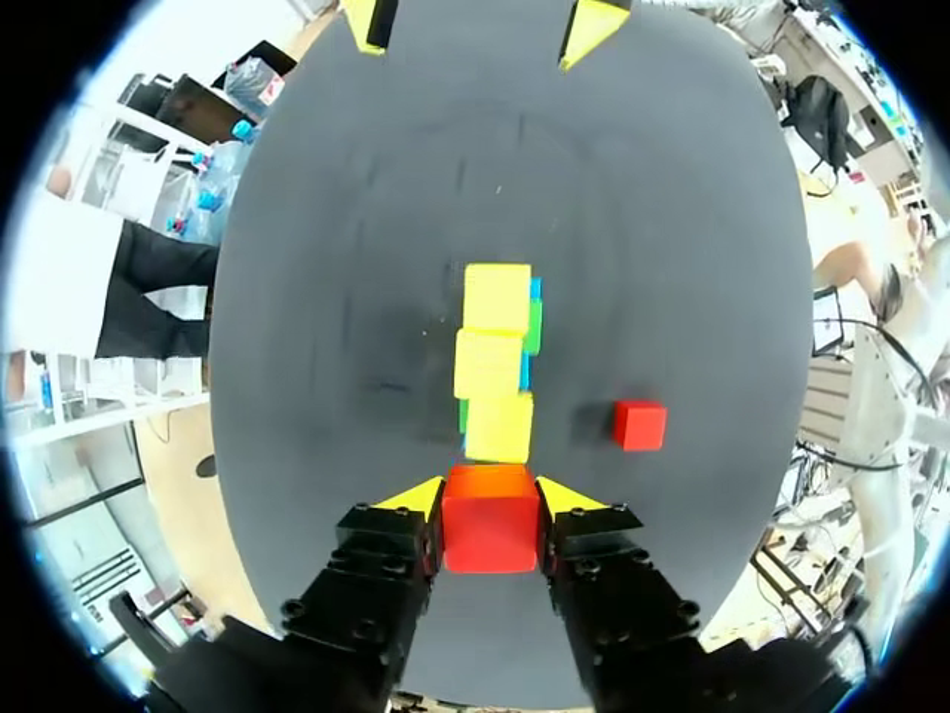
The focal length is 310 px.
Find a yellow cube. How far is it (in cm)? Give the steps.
Pixel: (496, 305)
Opposite edges: (495, 331), (498, 264)
Size in pixels = √((498 - 495)² + (331 - 264)²) = 67 px
Real size ≈ 3.2 cm
Depth = focal length × real size / size in pixels = 310 × 3.2 / 67 = 14.8 cm
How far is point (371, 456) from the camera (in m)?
0.250
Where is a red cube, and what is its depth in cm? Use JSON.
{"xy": [639, 422], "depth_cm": 19.6}
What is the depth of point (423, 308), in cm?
23.6
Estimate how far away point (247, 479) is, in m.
0.272
